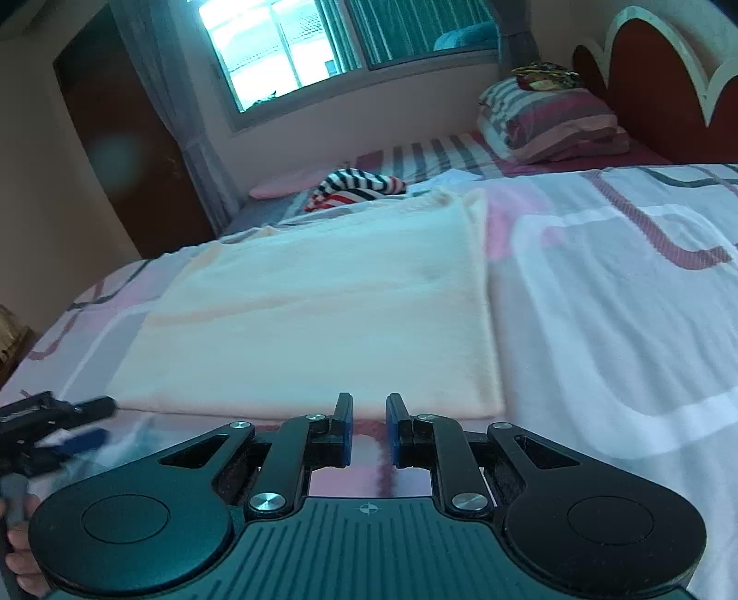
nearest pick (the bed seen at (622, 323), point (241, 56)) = The bed seen at (622, 323).
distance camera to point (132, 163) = 173.7 centimeters.
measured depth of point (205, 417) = 23.1 centimeters.
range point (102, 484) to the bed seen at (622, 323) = 26.6 centimeters.
